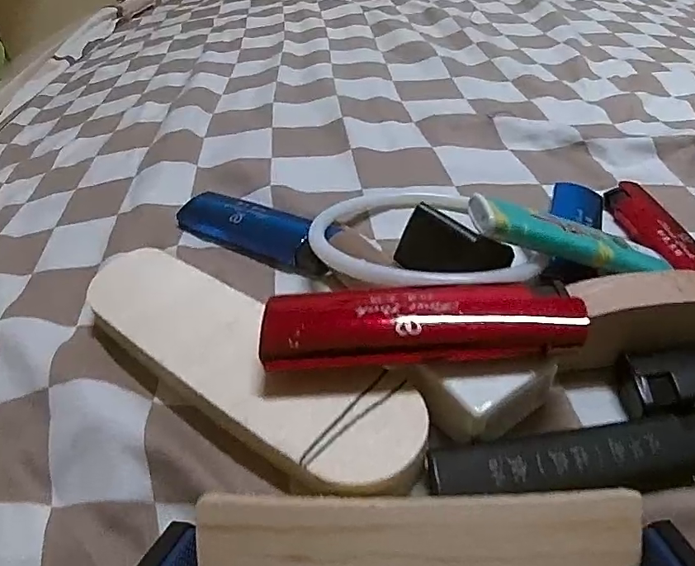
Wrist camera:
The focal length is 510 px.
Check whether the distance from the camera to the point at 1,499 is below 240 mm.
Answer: Yes.
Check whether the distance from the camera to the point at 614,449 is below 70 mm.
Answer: No.
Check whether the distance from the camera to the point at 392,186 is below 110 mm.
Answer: No.
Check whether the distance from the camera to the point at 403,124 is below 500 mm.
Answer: Yes.
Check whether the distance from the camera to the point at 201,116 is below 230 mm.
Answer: No.
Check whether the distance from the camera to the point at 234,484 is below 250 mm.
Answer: Yes.
